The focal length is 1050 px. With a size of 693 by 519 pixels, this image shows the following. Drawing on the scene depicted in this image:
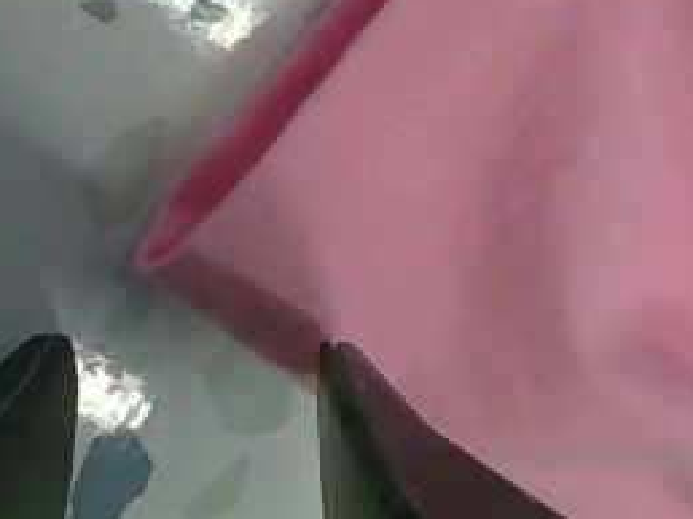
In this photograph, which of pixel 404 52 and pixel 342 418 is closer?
pixel 342 418

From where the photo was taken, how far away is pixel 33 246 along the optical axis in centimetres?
14.3

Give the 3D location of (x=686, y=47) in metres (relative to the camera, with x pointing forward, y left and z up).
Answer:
(0.178, -0.056, 0.036)

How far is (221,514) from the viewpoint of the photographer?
17.8 cm

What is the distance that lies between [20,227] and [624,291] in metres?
0.105

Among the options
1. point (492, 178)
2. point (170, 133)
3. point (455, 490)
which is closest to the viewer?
point (455, 490)

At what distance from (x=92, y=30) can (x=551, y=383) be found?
10.0 centimetres

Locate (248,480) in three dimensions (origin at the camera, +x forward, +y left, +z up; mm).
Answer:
(178, 17, -37)

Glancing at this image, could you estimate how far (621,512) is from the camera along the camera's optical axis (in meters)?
0.206

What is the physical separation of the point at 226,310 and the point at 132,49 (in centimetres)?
4.3

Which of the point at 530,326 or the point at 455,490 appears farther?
the point at 530,326

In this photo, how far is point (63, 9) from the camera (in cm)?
13.2

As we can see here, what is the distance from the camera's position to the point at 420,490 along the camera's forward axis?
0.093m

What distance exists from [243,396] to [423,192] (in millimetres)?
44

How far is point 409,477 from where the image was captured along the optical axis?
96mm

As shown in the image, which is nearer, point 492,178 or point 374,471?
point 374,471

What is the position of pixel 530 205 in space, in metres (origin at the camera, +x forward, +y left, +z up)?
(0.174, -0.030, 0.009)

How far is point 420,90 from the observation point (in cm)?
15.9

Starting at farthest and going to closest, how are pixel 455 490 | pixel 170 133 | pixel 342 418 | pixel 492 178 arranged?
pixel 492 178
pixel 170 133
pixel 342 418
pixel 455 490

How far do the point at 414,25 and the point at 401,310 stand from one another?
0.152 ft

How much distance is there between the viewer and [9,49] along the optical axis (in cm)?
13.1

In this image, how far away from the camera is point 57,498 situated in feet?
0.420

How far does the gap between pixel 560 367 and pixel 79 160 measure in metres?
0.091
